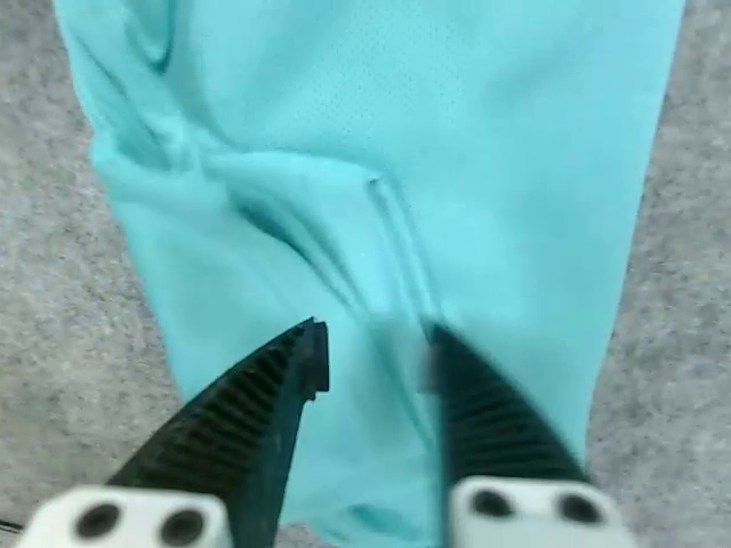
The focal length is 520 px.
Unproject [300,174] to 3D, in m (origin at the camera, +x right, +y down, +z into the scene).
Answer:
(-0.015, -0.024, 0.135)

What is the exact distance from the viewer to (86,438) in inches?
8.09

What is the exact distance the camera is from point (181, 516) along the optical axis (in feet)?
0.242

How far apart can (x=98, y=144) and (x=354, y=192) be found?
0.069 metres

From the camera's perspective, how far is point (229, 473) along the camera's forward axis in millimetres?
84

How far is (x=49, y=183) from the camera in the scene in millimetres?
153

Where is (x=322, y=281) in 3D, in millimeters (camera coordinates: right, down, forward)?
(-10, 4, 150)

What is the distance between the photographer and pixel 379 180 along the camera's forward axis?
136mm

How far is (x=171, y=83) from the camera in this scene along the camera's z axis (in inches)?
5.15

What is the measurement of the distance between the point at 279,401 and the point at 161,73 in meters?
0.086

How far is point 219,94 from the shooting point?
13.0 cm

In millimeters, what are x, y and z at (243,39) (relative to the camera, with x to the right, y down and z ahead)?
(-27, -54, 124)

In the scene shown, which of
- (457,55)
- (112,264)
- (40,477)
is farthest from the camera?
(40,477)

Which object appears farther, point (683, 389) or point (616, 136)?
point (683, 389)

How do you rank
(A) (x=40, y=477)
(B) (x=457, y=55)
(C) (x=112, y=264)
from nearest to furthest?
(B) (x=457, y=55) < (C) (x=112, y=264) < (A) (x=40, y=477)

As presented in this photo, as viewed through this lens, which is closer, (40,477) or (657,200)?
(657,200)

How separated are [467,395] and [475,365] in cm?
1.1

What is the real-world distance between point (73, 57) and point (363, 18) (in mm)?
74

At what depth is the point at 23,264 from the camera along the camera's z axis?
0.168m

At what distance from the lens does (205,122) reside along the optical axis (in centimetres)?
13.4

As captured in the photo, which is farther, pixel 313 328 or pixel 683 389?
pixel 683 389

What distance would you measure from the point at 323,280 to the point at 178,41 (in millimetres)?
71

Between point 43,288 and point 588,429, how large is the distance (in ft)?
0.614
